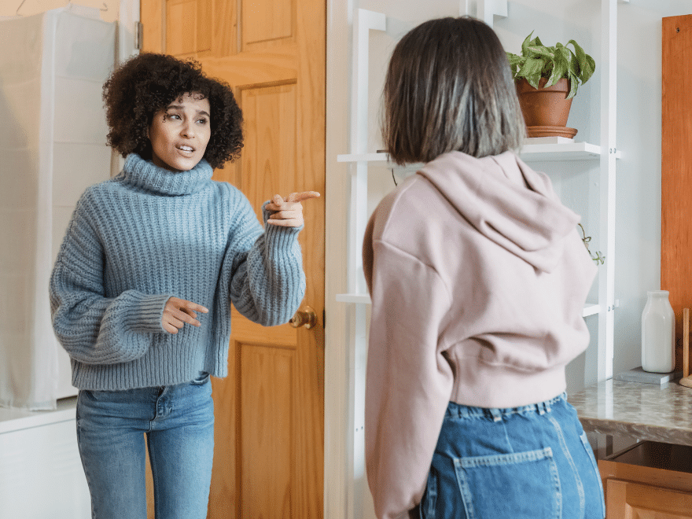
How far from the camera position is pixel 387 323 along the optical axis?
930 mm

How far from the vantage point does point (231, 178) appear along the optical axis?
233cm

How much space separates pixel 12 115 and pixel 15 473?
1078 millimetres

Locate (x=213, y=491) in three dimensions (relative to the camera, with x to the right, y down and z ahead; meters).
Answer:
(-0.45, 0.79, 2.39)

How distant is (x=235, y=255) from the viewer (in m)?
1.48

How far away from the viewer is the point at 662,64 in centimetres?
180

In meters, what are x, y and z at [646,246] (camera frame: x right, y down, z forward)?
(0.79, -0.03, 1.85)

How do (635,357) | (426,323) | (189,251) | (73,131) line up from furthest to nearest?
1. (73,131)
2. (635,357)
3. (189,251)
4. (426,323)

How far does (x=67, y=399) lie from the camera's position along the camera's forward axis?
233 cm

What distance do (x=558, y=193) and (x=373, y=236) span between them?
1.11 metres

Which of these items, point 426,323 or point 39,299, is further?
point 39,299

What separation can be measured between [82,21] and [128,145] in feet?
3.45

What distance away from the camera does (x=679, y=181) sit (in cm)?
179

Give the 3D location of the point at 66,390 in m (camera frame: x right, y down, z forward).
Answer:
(-0.90, 0.42, 2.27)

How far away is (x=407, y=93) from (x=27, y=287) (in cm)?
160

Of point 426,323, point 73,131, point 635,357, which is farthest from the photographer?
point 73,131

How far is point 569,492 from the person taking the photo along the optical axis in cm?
91

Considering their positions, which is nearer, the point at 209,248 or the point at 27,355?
the point at 209,248

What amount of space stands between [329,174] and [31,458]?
1236 mm

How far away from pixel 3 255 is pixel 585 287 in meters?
1.82

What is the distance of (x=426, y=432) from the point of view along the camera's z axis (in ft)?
2.93

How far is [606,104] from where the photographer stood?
171 cm

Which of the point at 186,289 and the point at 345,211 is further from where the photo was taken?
the point at 345,211
